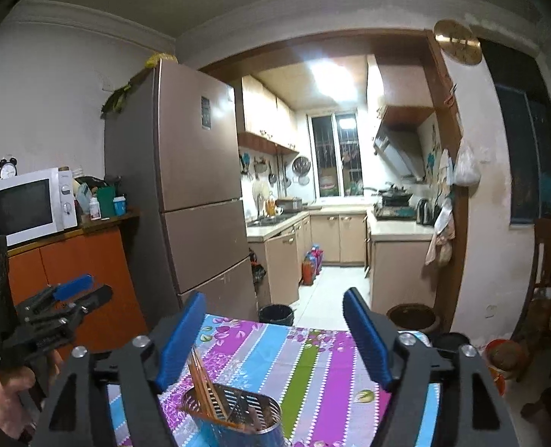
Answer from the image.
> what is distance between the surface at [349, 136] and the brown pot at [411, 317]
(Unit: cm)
278.1
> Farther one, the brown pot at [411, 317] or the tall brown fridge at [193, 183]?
brown pot
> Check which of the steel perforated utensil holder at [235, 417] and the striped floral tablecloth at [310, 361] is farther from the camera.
striped floral tablecloth
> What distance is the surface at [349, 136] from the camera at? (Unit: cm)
326.4
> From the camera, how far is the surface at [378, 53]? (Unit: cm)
118.3
